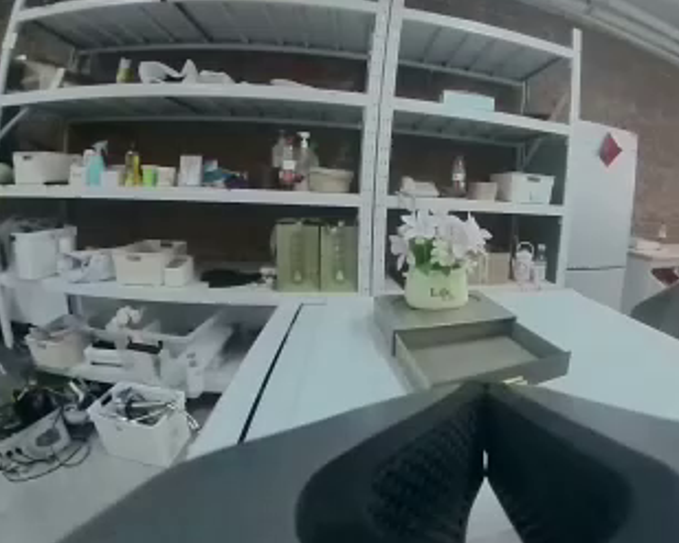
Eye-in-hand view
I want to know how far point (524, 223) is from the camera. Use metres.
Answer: I'd say 1.828 metres.
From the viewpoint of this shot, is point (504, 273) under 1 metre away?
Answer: No.
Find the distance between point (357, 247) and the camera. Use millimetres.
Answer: That's 1479 millimetres.
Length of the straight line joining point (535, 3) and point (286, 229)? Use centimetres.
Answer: approx 224.0 centimetres
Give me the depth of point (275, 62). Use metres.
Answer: It's roughly 1.823 metres from the lens.
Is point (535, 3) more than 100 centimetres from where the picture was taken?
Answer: Yes.
